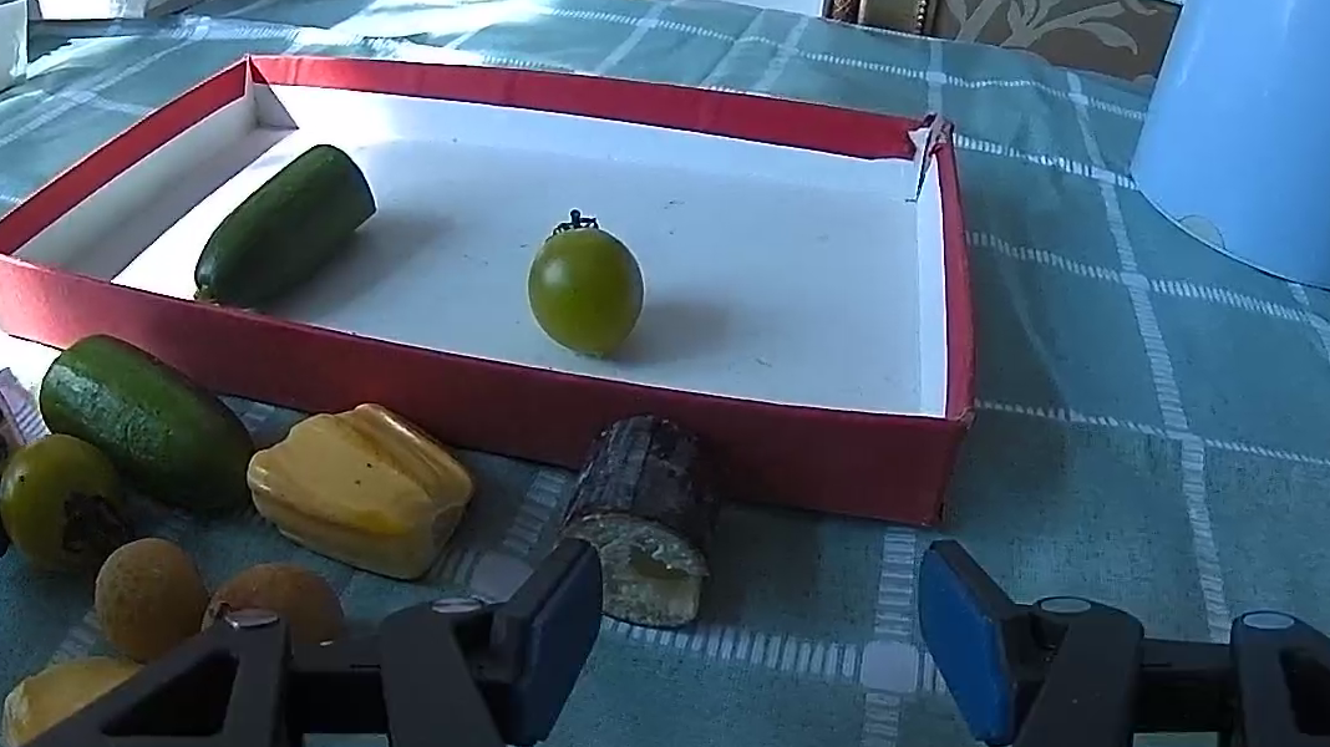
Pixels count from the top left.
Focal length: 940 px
Would light from a torch held at the green tomato seen at (584, 294) have to travel left or right across the picture to reach the blue kettle?
[A] right
[B] left
Answer: [A]
If a cursor that belongs on the green tomato seen at (584, 294) sat on the blue kettle instead, which way would it be off, right or left?
[A] right
[B] left
Answer: [A]
In a selfie-style mirrored version of this photo, is the teal checked cloth seen at (1267, 503) on the left side?
[A] yes
[B] no
Answer: [A]
